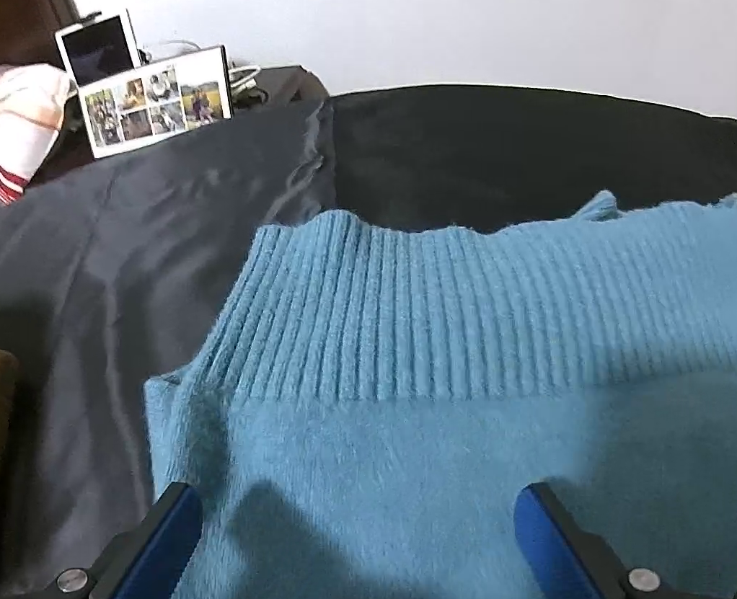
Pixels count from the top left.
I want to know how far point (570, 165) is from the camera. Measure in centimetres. It's about 24.4cm away.
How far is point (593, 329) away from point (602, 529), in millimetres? Around 65mm, point to point.
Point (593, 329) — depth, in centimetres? About 13.5cm from the camera.
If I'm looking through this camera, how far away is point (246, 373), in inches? Depth: 5.2in.
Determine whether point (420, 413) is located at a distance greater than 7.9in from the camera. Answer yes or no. No.
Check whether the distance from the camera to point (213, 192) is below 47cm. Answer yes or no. Yes.
